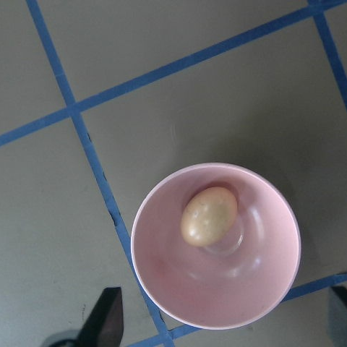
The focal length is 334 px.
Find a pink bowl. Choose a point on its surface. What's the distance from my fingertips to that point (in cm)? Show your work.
Where the fingertips would meet: pixel (222, 294), depth ≈ 16.0 cm
Pink bowl: pixel (245, 296), depth ≈ 28.7 cm
Forward = object depth - fingertip depth = 28.7 - 16.0 = 12.7 cm
Right of the fingertips ≈ 2.9 cm
Down from the fingertips ≈ 4.8 cm
Distance = √(forward² + right² + down²) = √(12.7² + 2.9² + 4.8²) = 13.9 cm
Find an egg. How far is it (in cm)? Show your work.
Pixel: (209, 215)
Edges: (187, 241), (230, 191)
Apparent size = √((230 - 187)² + (241 - 191)²) = 66 px
True size ≈ 5.8 cm
Depth = focal length · true size / apparent size = 334 · 5.8 / 66 = 29.4 cm
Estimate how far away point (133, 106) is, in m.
0.315
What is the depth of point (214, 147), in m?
0.313
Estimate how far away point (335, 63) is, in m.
0.299
